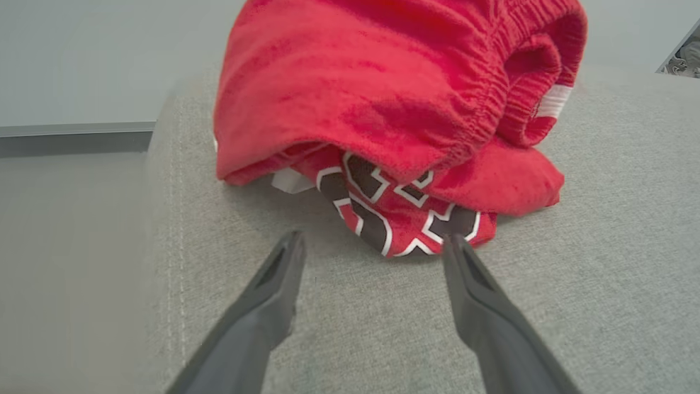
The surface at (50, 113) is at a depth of 55.2 cm.
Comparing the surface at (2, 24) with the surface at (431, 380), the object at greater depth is the surface at (2, 24).
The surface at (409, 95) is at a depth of 11.6 cm.
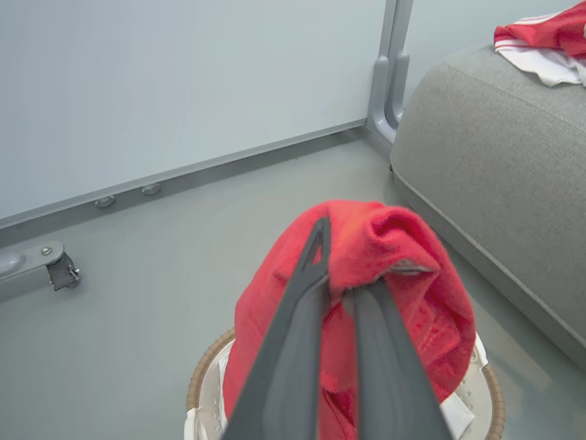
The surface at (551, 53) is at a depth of 34.8 cm.
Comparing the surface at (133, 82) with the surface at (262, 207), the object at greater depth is the surface at (262, 207).
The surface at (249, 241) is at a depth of 60.7 cm.
